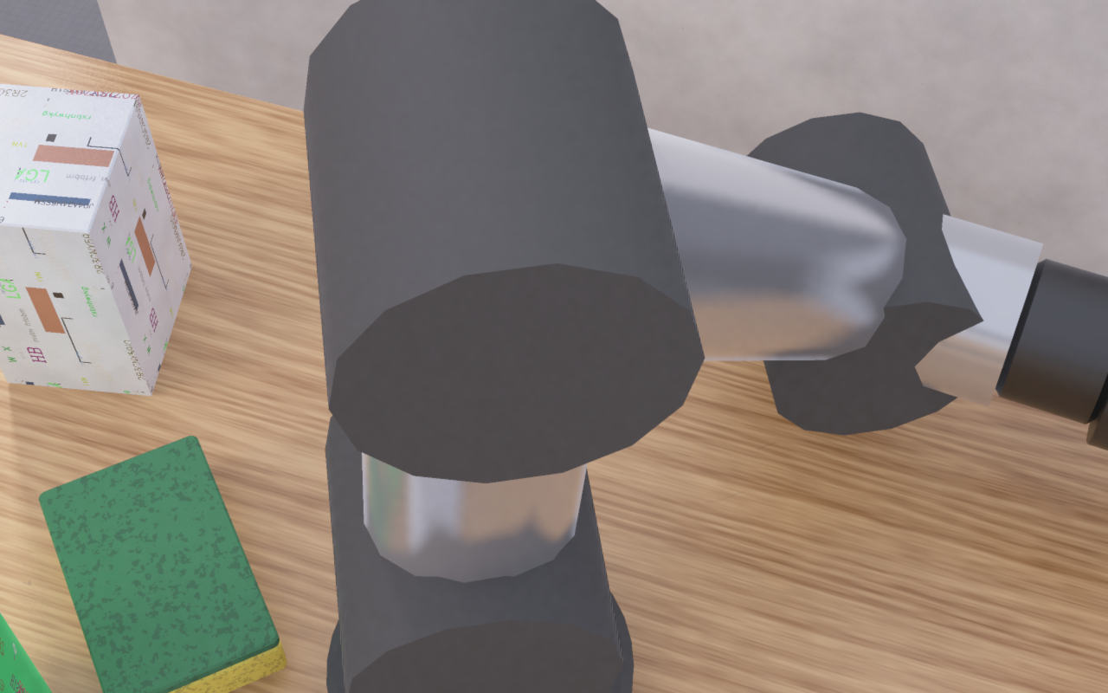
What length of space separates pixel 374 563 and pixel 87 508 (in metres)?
0.214

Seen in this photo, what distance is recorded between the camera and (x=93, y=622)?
660mm

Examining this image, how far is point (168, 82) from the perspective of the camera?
87.4cm

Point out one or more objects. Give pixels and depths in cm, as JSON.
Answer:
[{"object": "box", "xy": [85, 242], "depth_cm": 66.4}]

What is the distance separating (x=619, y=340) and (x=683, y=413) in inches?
14.28

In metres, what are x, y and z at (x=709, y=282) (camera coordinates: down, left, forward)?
(-0.018, -0.045, 0.472)

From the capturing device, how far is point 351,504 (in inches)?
21.68

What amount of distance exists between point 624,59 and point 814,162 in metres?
0.252

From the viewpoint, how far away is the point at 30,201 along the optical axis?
66.8cm

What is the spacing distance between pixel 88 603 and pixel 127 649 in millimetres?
28

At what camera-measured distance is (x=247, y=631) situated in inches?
25.86

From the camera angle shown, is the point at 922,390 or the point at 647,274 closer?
the point at 647,274

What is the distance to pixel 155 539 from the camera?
2.237ft

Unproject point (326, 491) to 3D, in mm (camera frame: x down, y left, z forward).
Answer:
(65, 102, 727)

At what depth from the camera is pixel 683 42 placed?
105.2 cm

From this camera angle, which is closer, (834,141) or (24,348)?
(834,141)

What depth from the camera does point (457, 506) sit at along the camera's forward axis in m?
0.476

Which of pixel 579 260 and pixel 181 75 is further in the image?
pixel 181 75
